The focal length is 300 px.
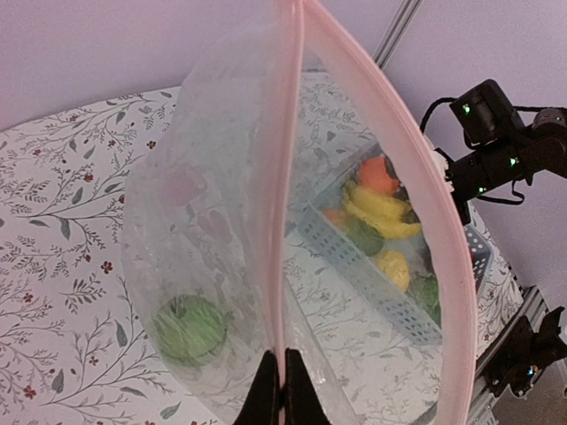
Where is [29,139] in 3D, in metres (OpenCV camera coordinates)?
(-0.447, -0.123, 0.400)

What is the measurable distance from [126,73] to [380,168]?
18.85 inches

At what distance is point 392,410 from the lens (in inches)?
13.57

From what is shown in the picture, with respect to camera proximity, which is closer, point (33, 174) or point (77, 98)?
point (33, 174)

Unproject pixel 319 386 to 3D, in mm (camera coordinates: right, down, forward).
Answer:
(49, 228, 340)

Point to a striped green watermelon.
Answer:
(188, 328)

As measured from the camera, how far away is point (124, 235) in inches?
14.50

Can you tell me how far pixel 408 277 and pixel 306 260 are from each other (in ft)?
0.507

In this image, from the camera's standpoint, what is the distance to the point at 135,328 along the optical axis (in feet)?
1.064

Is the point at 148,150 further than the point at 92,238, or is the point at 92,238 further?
the point at 148,150

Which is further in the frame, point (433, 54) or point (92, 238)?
point (433, 54)

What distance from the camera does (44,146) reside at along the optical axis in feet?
1.321

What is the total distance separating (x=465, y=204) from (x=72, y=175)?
585 millimetres

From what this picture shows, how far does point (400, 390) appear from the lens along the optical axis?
0.362m

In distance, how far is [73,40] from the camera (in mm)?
354

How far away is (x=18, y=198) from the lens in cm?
34.9

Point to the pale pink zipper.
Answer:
(282, 177)

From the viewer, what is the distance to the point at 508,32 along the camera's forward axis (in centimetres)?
43.8

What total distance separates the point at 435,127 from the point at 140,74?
0.693 metres
